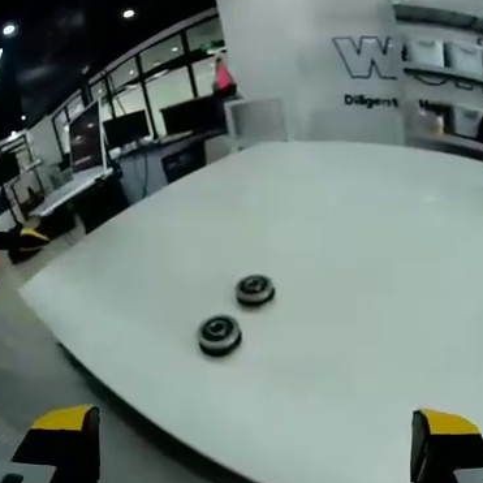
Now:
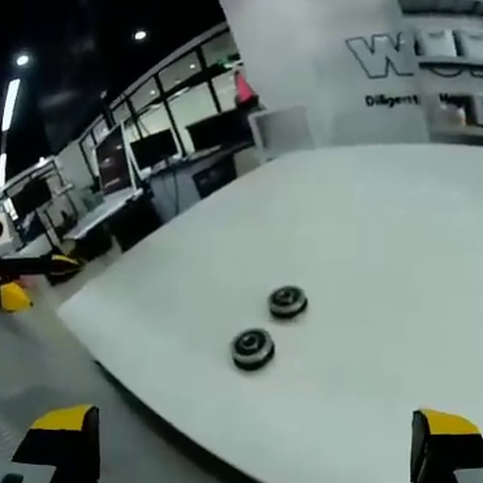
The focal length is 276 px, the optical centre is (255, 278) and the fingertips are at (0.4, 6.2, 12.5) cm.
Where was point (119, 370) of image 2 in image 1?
[83, 353]
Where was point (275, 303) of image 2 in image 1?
[243, 291]
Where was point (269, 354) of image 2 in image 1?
[236, 341]
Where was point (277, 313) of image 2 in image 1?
[245, 300]
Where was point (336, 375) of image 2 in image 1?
[304, 365]
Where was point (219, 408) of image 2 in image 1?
[186, 394]
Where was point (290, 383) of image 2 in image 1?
[258, 373]
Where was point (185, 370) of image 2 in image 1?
[151, 355]
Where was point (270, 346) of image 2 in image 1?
[237, 334]
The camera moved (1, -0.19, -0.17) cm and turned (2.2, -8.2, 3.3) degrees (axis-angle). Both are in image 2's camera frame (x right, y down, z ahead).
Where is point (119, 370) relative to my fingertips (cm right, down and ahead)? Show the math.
Match in image 1: (83, 353)
Lens distortion: too large to triangulate
Depth by eye ≈ 30.3 cm
Right of the camera ≈ -17.2 cm
Down from the camera ≈ 11.6 cm
Offset = (right, down, depth) - fingertips = (-17.2, 11.6, 30.3) - (0.4, 6.2, 12.5) = (-17.6, 5.4, 17.8) cm
Would the fingertips close on that exact spot? no
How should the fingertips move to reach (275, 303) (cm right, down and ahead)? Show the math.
Match in image 1: (243, 291)
Lens distortion: small
With the camera's turn undone = (243, 291) rotated by (-2.2, 8.2, -3.3) degrees = (284, 301)
Disparity in x = 284 - 275 = 9 px, too small to triangulate
Depth by eye ≈ 29.9 cm
Right of the camera = (x - centre x) * depth / focal length = (275 - 255) * 29.9 / 276 = 2.2 cm
Down from the camera = (y - centre y) * depth / focal length = (303 - 278) * 29.9 / 276 = 2.7 cm
Offset = (right, down, depth) - fingertips = (2.2, 2.7, 29.9) - (0.4, 6.2, 12.5) = (1.8, -3.5, 17.4) cm
Would the fingertips close on that exact spot? no
